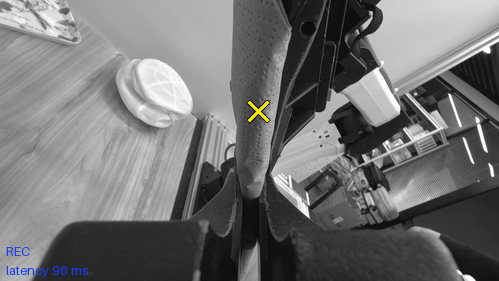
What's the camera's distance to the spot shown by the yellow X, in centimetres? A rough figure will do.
9 centimeters.
